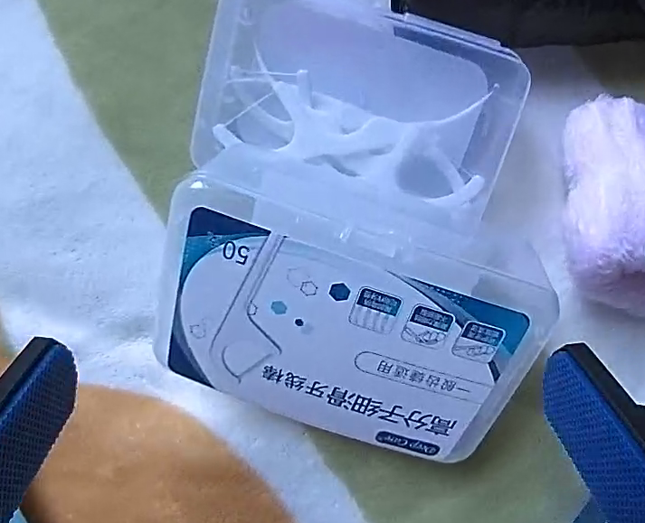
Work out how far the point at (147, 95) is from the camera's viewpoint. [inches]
6.3 inches

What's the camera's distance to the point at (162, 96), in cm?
16.1 centimeters

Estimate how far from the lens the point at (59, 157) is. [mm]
165 millimeters

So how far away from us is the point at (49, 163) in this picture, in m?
0.165 meters

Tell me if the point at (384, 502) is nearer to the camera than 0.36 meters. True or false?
True

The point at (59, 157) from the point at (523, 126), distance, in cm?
15.2 centimeters

